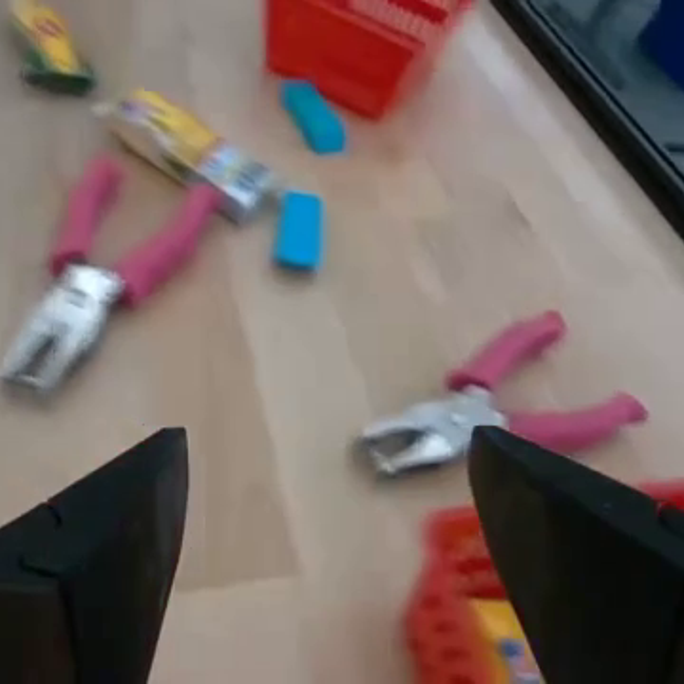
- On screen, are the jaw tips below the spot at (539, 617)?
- No.
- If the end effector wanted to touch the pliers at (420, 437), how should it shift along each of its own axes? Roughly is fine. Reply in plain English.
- The hand-frame displacement from the fingertips to the pliers at (420, 437) is 5 cm right, 6 cm down and 12 cm forward.
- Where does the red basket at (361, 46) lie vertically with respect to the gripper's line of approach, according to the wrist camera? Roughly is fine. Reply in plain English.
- In the gripper's frame, the red basket at (361, 46) sits relative to its pointing line, up or down, at 9 cm up.
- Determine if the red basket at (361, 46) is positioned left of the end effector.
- No
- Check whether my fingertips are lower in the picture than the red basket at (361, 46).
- Yes.
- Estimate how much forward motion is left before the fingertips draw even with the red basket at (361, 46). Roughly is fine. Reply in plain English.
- Measured along the approach axis, the fingertips are short of the red basket at (361, 46) by 30 cm.
